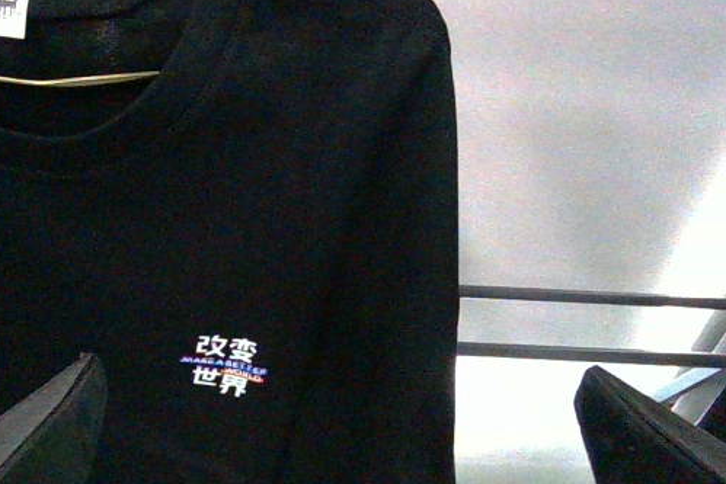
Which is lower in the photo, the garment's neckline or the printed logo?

The printed logo

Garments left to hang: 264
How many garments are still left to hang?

There are 264 garments left to hang.

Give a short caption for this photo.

Dark top hanging beside metal rails

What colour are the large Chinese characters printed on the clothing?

White

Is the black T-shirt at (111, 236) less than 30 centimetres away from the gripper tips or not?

yes

